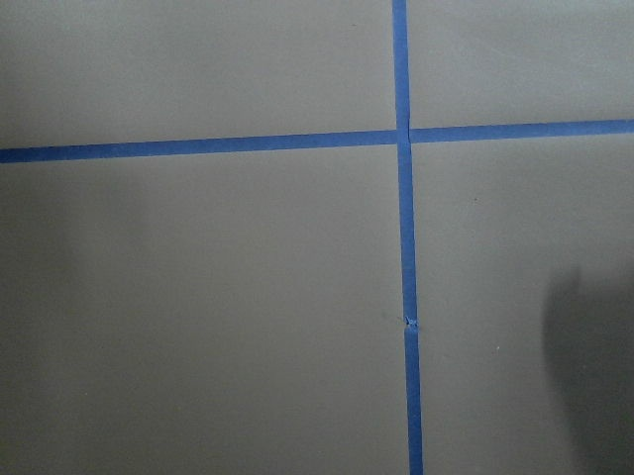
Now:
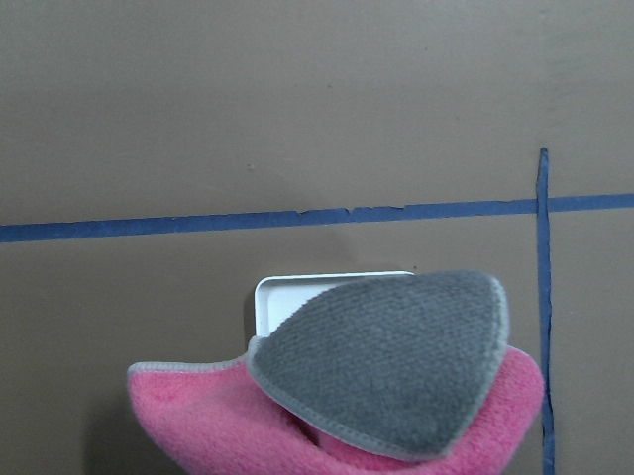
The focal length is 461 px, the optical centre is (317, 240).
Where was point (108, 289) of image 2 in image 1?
[571, 180]
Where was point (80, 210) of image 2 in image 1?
[553, 112]
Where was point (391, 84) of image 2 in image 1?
out of view
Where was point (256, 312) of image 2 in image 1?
out of view
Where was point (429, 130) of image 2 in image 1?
out of view
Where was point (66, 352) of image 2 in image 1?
[535, 232]
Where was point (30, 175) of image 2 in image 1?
[516, 83]
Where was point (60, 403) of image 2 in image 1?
[527, 274]
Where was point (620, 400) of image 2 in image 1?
out of view
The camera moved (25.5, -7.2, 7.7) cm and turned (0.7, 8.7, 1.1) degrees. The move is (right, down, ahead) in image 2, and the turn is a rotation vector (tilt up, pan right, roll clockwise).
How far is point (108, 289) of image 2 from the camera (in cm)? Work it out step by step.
In image 1: (571, 180)
Lens distortion: small
Without the rotation = (571, 180) rotated by (-0.7, -8.7, -1.1) degrees = (485, 186)
Parallax in x = 485 - 108 = 377 px
Pixels from centre = 485 - 317 = 168 px
Depth = (focal length * move right - pixels from centre * move ahead) / parallax = (461 * 25.5 - 168 * 7.7) / 377 = (11755.5 - 1293.6) / 377 = 10461.9 / 377 = 27.8 cm
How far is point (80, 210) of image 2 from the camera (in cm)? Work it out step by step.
In image 1: (553, 112)
Lens distortion: small
Without the rotation = (553, 112) rotated by (-0.7, -8.7, -1.1) degrees = (468, 122)
Parallax in x = 468 - 80 = 388 px
Pixels from centre = 468 - 317 = 151 px
Depth = (focal length * move right - pixels from centre * move ahead) / parallax = (461 * 25.5 - 151 * 7.7) / 388 = (11755.5 - 1162.7) / 388 = 10592.8 / 388 = 27.3 cm
